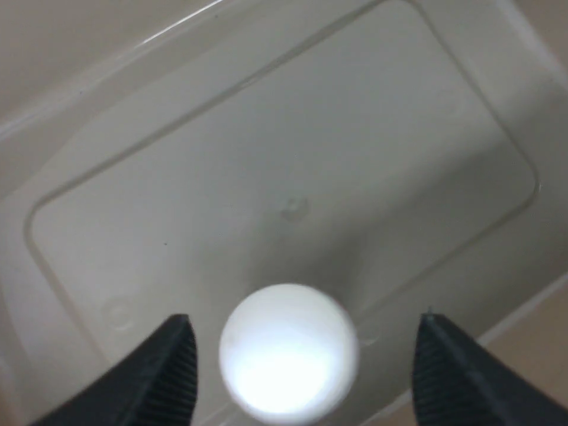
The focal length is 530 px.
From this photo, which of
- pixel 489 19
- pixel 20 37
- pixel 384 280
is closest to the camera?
pixel 20 37

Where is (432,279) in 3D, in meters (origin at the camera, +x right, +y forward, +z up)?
(0.055, 0.199, -0.025)

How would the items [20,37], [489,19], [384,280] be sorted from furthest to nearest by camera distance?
1. [489,19]
2. [384,280]
3. [20,37]

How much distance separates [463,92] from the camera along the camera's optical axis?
21.2cm

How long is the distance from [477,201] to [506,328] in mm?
48

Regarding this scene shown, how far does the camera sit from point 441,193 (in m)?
0.20

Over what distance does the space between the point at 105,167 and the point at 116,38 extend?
0.157 feet

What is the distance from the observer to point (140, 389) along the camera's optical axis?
0.08m

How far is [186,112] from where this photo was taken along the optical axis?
204 mm

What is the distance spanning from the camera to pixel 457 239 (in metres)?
0.20

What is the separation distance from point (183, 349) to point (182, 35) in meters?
0.14

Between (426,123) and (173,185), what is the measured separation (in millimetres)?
100

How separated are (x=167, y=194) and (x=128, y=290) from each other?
37mm

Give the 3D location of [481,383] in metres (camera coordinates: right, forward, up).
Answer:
(0.031, 0.084, -0.027)

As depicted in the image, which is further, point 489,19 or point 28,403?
point 489,19

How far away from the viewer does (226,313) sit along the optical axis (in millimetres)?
192

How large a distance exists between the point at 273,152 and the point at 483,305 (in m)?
0.10

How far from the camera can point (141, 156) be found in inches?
7.87

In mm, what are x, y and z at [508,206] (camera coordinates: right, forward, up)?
(87, 205, 3)

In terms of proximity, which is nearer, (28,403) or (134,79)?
(28,403)

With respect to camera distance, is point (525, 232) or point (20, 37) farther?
point (525, 232)

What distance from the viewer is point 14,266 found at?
191 millimetres

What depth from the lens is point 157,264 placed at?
0.19 meters
